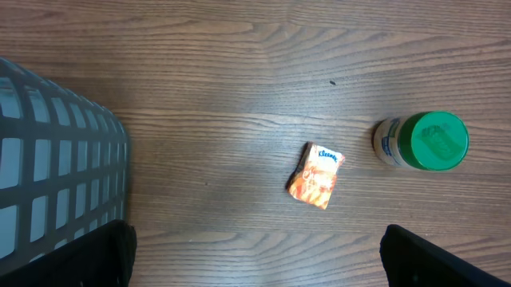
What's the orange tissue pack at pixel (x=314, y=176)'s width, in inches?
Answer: 2.0 inches.
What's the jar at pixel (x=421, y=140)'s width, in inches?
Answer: 2.4 inches.
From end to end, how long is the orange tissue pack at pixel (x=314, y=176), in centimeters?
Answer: 7.3 centimeters.
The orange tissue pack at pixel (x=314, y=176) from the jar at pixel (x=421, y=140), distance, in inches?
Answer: 4.8 inches.
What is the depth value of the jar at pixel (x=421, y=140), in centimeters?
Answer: 27.6 centimeters.
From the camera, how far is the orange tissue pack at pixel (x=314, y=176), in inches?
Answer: 12.8 inches.
